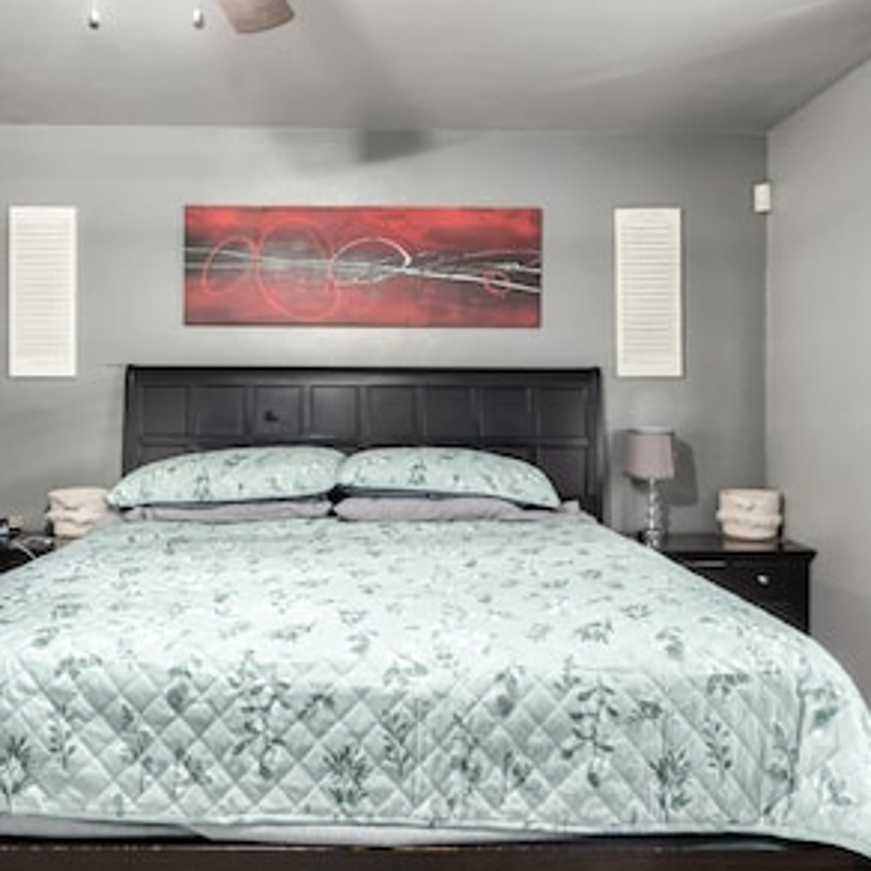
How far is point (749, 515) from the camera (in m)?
3.979
